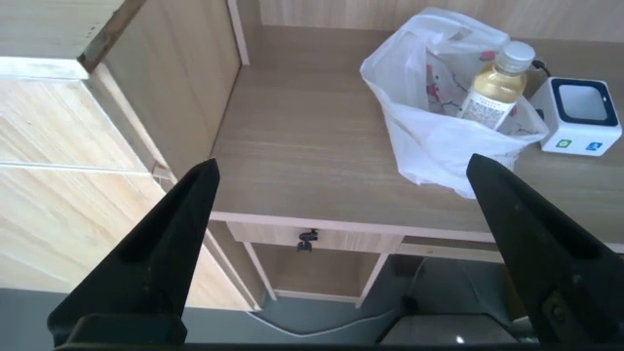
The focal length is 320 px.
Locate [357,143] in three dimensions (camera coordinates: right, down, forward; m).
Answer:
(0.075, -0.060, 0.521)

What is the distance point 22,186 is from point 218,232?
0.267m

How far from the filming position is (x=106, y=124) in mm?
297

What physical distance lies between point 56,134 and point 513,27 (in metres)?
0.779

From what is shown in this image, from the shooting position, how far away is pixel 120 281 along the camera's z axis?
77mm

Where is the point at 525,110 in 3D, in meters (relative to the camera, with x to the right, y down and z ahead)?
(0.310, -0.103, 0.469)

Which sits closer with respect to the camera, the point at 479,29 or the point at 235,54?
the point at 479,29

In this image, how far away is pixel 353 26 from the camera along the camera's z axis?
0.686 m

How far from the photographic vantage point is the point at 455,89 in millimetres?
582

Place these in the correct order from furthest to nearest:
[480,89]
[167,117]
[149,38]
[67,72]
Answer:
1. [480,89]
2. [167,117]
3. [149,38]
4. [67,72]

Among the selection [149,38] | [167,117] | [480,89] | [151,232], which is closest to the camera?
[151,232]

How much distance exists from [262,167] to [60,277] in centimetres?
66.2

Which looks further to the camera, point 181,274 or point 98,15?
point 98,15

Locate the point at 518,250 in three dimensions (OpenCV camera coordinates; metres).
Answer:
(0.063, 0.021, 0.099)

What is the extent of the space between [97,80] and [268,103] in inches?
12.76

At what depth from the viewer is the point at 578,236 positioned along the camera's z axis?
0.085 meters

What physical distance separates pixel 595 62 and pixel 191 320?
1.208 meters

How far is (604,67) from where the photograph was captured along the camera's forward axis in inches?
24.57

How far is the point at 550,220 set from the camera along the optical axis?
0.300ft

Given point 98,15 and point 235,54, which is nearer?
point 98,15

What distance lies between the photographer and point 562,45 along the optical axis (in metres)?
0.657

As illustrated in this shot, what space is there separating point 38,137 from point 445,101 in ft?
1.859

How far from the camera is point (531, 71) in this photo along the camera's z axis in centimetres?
61.4
